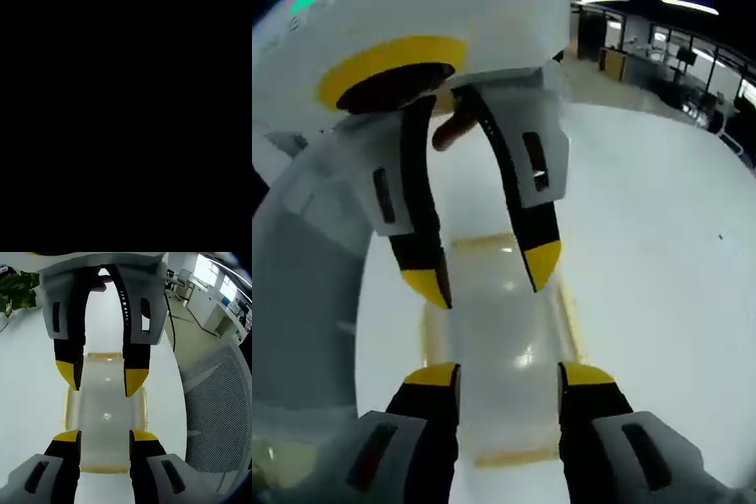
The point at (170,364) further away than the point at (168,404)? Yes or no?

yes

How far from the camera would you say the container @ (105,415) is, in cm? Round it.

~21 cm

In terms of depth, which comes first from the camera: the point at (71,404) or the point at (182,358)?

the point at (71,404)

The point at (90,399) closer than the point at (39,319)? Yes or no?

yes

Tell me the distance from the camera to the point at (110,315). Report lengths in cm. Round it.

~33 cm

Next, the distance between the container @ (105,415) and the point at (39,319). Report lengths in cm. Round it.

~45 cm

